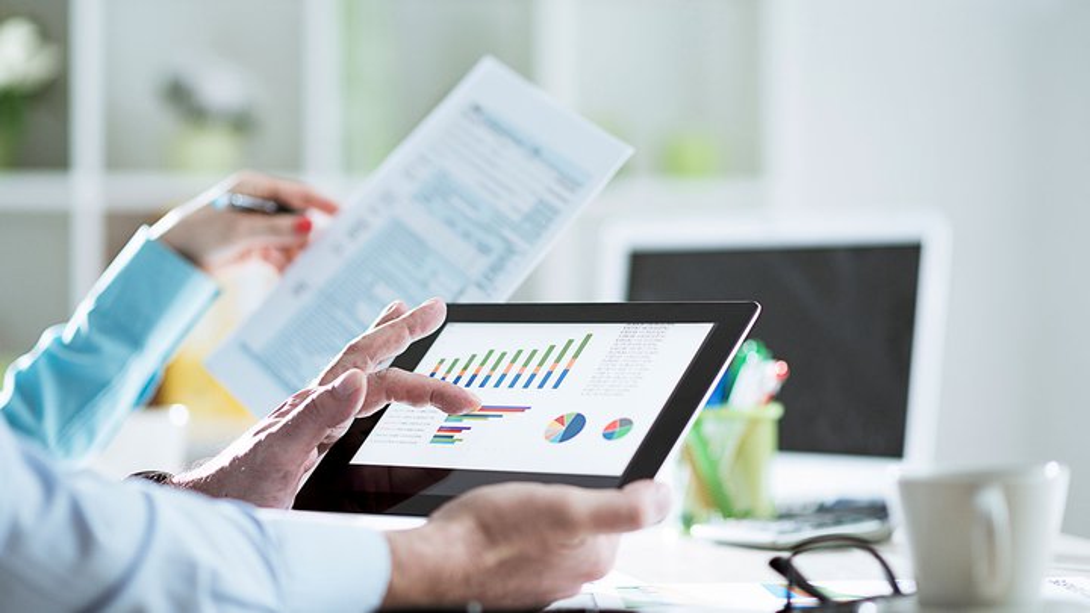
In person, which is bigger, the tablet at <536, 403> or the printed document?
the printed document
Please tell me the depth of the tablet at <536, 403> as seen from the camera. Use m.
approximately 1.06 metres
